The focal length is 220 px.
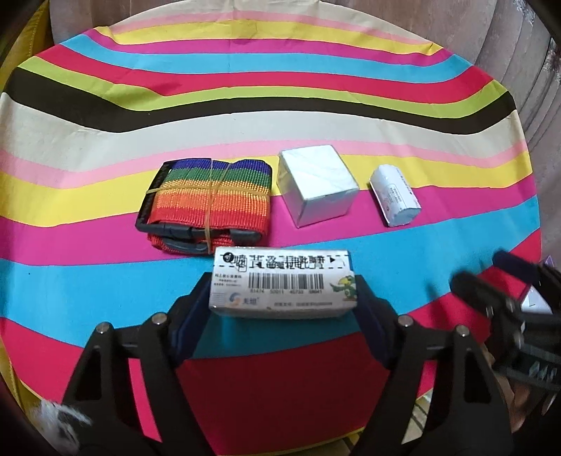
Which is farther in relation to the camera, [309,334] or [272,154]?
[272,154]

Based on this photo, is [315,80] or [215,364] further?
[315,80]

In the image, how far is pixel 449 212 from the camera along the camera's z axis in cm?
17.8

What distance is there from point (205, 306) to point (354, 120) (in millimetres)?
259

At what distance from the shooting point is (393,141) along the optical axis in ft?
0.754

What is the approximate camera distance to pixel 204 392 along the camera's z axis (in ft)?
0.282

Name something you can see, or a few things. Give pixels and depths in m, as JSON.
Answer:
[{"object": "little roll", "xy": [396, 196], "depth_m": 0.145}]

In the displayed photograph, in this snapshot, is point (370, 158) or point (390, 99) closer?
point (370, 158)

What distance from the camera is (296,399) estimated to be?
0.293ft

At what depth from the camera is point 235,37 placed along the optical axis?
0.303 meters

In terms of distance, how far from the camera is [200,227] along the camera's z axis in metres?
0.107

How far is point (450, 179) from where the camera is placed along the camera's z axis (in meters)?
0.212

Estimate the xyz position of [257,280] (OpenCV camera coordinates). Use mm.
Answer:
(-12, 29, 102)

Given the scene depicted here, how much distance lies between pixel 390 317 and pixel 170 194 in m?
0.131

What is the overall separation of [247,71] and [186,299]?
36.2cm

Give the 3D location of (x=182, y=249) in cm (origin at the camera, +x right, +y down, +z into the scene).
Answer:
(-5.9, 1.7, 11.5)

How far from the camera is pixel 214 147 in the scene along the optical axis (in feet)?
0.620

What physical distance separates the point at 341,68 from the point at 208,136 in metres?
0.315
